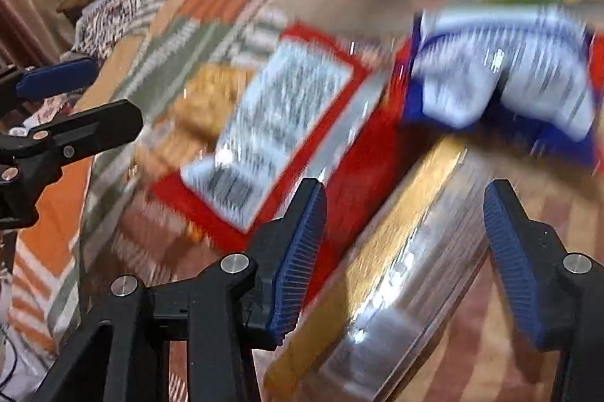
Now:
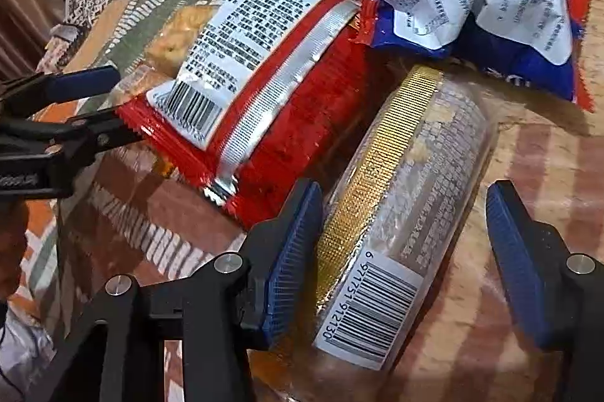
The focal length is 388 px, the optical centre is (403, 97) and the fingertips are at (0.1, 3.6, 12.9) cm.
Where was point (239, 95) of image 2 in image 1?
[278, 180]
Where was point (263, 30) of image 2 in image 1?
[297, 110]
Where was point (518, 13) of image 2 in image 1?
[542, 88]
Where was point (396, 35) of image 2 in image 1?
[424, 114]
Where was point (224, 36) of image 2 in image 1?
[259, 115]
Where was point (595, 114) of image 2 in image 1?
out of view
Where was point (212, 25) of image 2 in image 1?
[246, 101]
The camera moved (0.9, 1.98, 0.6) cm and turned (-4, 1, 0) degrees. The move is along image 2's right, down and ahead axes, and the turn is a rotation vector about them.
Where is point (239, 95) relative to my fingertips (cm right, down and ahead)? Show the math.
Same point in image 1: (278, 180)
Lens distortion: too large to triangulate
Depth by eye ≈ 12.4 cm
Right of the camera ≈ -5.6 cm
Down from the camera ≈ -0.1 cm
From the fingertips = (right, down, depth) − fingertips = (-5.6, -0.1, 12.4) − (0.1, 3.6, 12.9) = (-5.7, -3.7, -0.5) cm
Between the fingers? no
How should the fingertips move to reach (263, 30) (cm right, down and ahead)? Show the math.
Same point in image 1: (297, 110)
Lens distortion: too large to triangulate
Depth by eye ≈ 13.5 cm
Right of the camera ≈ -5.2 cm
Down from the camera ≈ -2.5 cm
From the fingertips = (right, down, depth) − fingertips = (-5.2, -2.5, 13.5) − (0.1, 3.6, 12.9) = (-5.3, -6.1, 0.6) cm
Between the fingers? no
